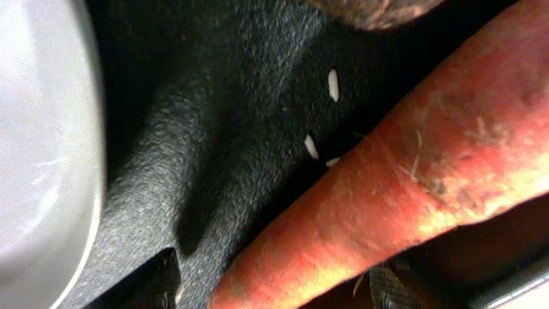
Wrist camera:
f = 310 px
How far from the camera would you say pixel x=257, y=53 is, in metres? Approximately 0.071 metres.
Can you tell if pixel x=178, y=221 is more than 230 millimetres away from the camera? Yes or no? No.
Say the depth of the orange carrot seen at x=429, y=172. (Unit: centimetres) I'd say 5.5 centimetres.
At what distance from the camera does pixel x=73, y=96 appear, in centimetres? Depth: 7.4 centimetres.
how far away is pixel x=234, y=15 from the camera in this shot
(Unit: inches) Depth: 2.6 inches.
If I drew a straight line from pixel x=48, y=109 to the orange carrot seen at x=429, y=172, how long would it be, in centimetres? approx 8.7 centimetres
